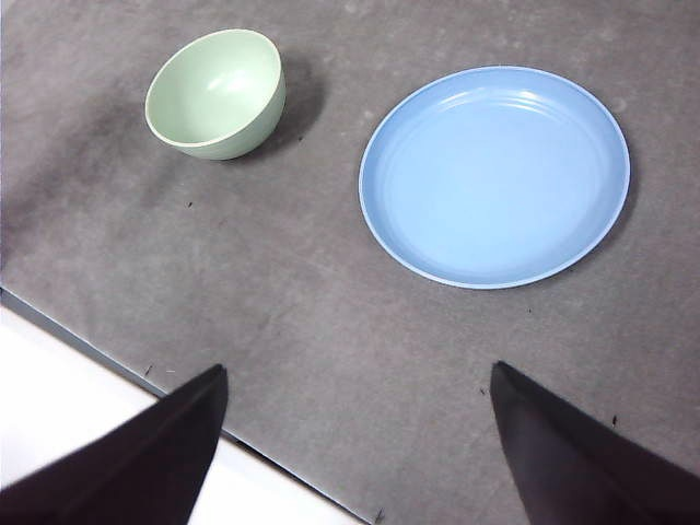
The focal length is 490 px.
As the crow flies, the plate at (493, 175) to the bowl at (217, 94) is 296 mm.
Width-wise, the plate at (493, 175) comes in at 199 mm.
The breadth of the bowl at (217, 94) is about 136 mm.
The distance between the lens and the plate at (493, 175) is 399 mm.
